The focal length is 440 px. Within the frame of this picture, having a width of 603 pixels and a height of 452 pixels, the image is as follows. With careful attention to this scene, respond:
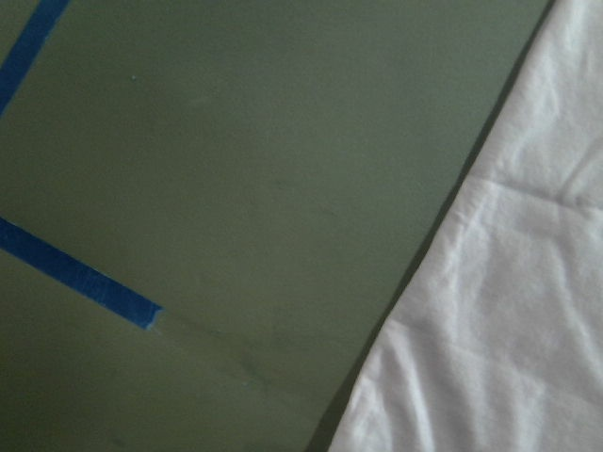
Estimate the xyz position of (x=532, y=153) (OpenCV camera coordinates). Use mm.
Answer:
(85, -27, 160)

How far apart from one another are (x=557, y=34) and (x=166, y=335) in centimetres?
18.3

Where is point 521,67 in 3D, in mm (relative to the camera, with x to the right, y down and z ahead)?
(81, -60, 162)

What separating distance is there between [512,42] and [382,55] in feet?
0.158

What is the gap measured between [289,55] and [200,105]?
0.127 ft

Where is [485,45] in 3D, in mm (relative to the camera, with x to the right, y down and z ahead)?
(68, -68, 163)

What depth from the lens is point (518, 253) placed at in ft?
0.521

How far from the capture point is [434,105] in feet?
0.532

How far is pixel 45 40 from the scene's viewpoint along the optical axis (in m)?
0.167

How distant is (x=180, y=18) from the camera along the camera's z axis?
16.7cm

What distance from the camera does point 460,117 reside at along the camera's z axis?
162mm

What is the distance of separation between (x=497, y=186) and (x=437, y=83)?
4.4cm

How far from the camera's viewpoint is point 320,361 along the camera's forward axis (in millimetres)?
158

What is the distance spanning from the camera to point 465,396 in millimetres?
156

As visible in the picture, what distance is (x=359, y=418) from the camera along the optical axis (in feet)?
0.512

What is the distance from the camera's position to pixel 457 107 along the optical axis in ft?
0.532

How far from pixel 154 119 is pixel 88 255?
5.7 cm

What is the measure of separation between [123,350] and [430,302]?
4.44 inches
